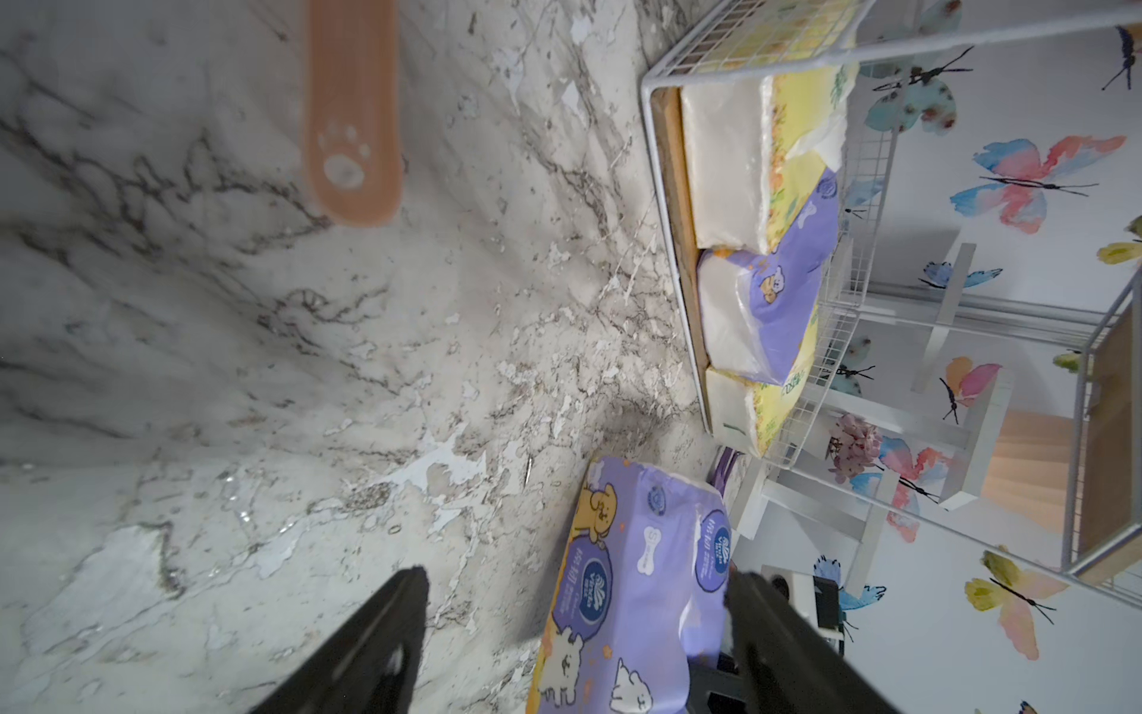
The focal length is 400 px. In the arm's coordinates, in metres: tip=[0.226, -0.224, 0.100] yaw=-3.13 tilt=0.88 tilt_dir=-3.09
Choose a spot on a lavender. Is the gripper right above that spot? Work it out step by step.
Lavender: at (772, 310)
Spot straight below the gripper: (392, 446)
Gap right in the image ≈ 0.222 m
Gap up in the image ≈ 0.005 m
Image right, in the arm's axes = (cos(yaw), sin(yaw)) = (cos(-3.13), sin(-3.13)) = (-1.000, -0.012)
Image up, in the arm's axes = (-sin(yaw), cos(yaw)) = (0.012, -1.000)
Move = gap right × image right + gap up × image up = 0.222 × (-1.000, -0.012) + 0.005 × (0.012, -1.000) = (-0.222, -0.008) m
New position = tip + move = (0.226, -0.224) + (-0.222, -0.008) = (0.004, -0.232) m
Length of the move = √((-0.222)² + (-0.008)²) = 0.222 m
Lined up (within 0.02 m)? 0.222 ≥ 0.02, so no
